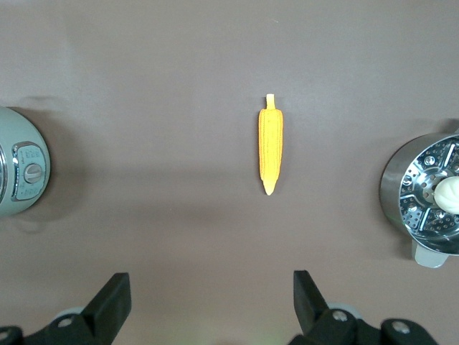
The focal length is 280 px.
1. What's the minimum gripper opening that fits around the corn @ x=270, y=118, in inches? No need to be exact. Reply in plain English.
Side to side, the width of the corn @ x=270, y=118 is about 2 in.
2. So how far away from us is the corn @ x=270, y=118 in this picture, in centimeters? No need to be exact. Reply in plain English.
Along the camera's viewing axis, the corn @ x=270, y=118 is 56 cm out.
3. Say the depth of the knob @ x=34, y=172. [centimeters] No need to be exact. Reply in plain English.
The knob @ x=34, y=172 sits 57 cm from the camera.
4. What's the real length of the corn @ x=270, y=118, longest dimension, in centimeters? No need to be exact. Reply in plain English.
From one end to the other, the corn @ x=270, y=118 is roughly 21 cm.
